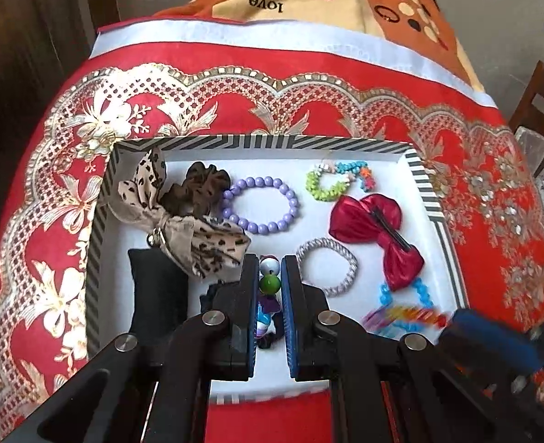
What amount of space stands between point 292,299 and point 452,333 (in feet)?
0.277

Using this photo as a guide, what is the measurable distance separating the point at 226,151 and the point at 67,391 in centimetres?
25.4

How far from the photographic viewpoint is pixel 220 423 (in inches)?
7.18

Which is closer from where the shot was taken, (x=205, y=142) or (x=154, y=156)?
(x=154, y=156)

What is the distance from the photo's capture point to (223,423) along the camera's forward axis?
0.183m

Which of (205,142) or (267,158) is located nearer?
(205,142)

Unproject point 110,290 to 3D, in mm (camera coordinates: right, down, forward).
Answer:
(-135, 61, 206)

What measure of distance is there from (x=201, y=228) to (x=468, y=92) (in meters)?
0.498

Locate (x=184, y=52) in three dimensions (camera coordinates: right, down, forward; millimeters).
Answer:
(-111, -209, 297)

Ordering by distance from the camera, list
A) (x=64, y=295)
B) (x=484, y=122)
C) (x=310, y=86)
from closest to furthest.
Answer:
(x=64, y=295) < (x=310, y=86) < (x=484, y=122)

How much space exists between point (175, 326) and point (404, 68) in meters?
0.427

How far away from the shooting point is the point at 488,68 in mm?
623

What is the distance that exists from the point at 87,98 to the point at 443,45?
595 millimetres

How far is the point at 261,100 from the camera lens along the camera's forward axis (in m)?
0.304

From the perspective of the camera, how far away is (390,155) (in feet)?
1.013

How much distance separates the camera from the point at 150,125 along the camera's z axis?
0.950 ft

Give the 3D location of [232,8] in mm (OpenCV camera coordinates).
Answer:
(-55, -291, 307)

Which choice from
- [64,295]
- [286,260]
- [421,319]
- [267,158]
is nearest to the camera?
[286,260]

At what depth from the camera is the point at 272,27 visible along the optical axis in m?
0.317

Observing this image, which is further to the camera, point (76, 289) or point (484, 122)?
point (484, 122)

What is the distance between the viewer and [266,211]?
0.879 feet

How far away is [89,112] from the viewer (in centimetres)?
27.9

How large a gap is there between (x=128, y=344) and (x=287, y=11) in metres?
0.423
